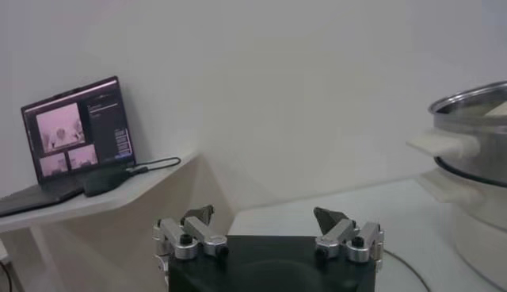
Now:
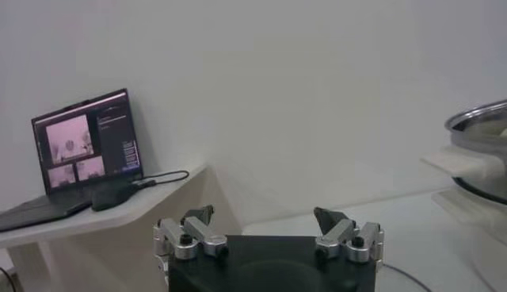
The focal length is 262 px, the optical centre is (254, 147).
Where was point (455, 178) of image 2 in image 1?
[435, 159]
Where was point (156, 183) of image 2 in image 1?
[148, 170]
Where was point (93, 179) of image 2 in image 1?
[86, 167]
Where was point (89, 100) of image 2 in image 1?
[80, 88]
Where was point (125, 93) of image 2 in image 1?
[116, 81]
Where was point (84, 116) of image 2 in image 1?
[75, 104]
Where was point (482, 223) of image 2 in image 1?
[459, 201]
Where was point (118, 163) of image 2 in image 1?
[110, 151]
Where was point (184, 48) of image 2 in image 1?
[175, 34]
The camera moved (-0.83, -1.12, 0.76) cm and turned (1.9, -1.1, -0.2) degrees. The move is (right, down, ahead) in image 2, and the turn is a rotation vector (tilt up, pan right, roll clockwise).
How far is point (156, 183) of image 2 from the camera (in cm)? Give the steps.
Same point in image 1: (148, 170)
Lens distortion: small
Without the rotation = (148, 170) rotated by (-1.9, 1.1, 0.2) degrees = (153, 178)
Disparity in y = 178 - 183 = -5 px, too small to triangulate
Estimated depth ~ 57.8 cm
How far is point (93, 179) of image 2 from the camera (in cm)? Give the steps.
Same point in image 1: (86, 167)
Lens distortion: small
Without the rotation = (86, 167) rotated by (-1.9, 1.1, 0.2) degrees = (92, 175)
Disparity in y = 175 - 179 = -4 px, too small to triangulate
Estimated depth ~ 76.1 cm
